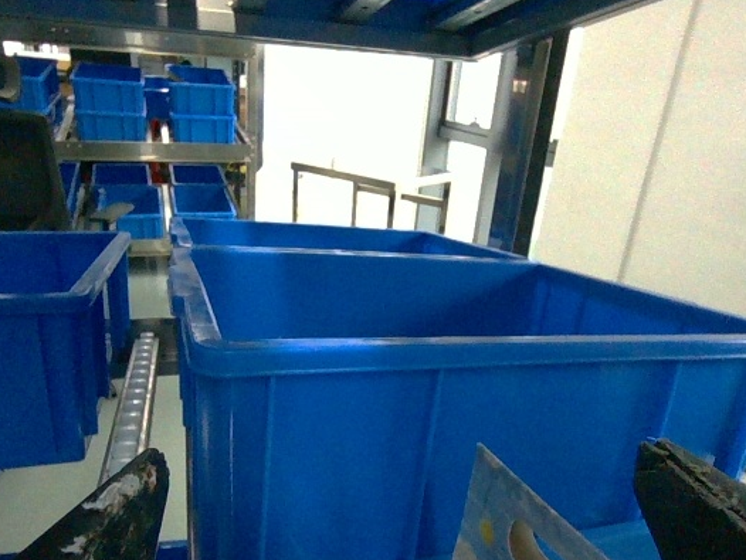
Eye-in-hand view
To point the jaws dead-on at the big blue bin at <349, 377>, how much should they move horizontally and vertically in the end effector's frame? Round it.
Left: 0.01 metres / down: 0.11 metres
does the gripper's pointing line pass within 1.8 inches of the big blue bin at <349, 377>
No
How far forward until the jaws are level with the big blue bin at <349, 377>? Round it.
0.19 metres
